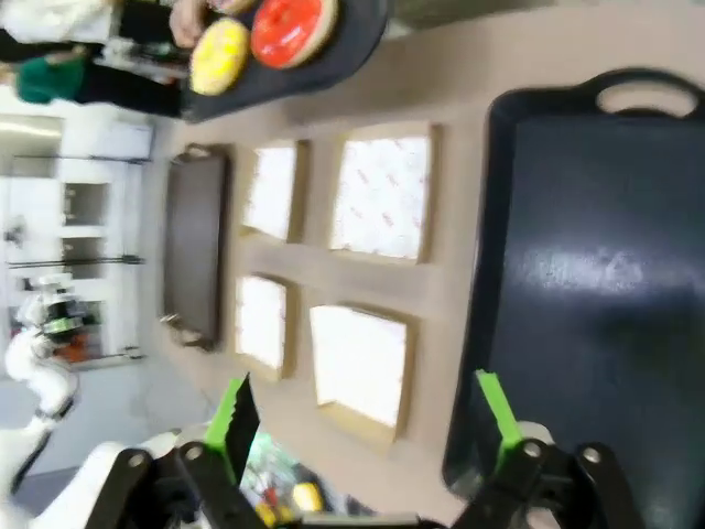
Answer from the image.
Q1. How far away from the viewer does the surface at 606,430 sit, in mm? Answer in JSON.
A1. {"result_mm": 276}

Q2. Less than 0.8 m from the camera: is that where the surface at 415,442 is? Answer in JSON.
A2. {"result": true}

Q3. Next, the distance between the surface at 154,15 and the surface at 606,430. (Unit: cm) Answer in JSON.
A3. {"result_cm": 235.7}

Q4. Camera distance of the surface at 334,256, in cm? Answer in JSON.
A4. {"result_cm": 49.3}

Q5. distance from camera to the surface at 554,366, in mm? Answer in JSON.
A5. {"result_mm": 311}

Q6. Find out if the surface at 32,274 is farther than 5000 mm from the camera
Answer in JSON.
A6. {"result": false}

